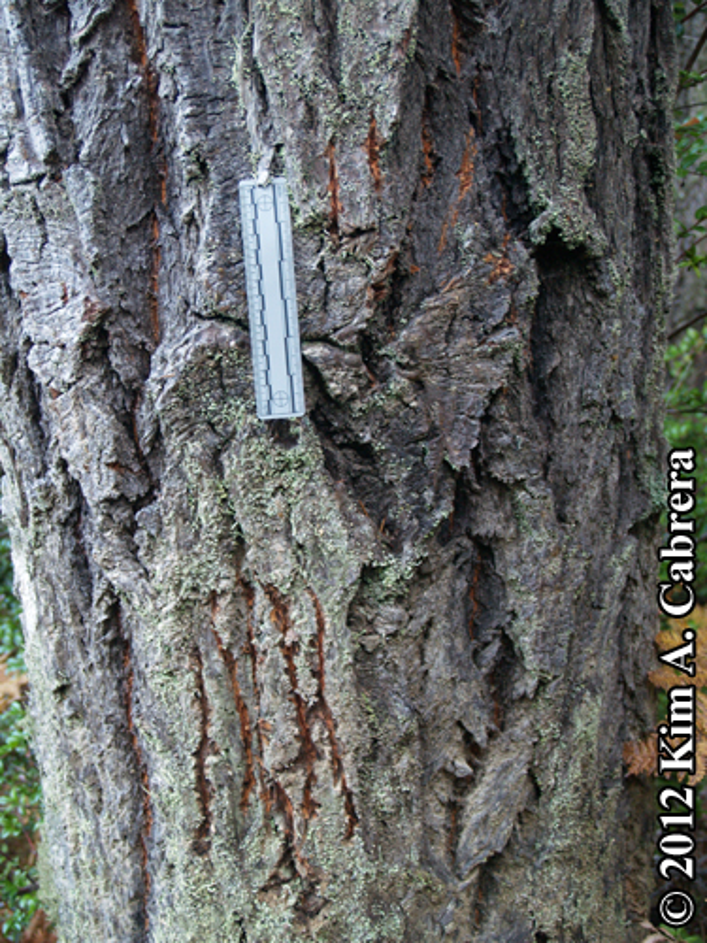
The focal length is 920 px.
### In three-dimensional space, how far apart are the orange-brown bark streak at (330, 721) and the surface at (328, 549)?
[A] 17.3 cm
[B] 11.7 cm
B

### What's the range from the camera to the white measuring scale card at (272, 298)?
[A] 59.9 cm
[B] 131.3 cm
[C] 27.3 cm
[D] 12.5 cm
A

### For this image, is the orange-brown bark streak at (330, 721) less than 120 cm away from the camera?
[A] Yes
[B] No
A

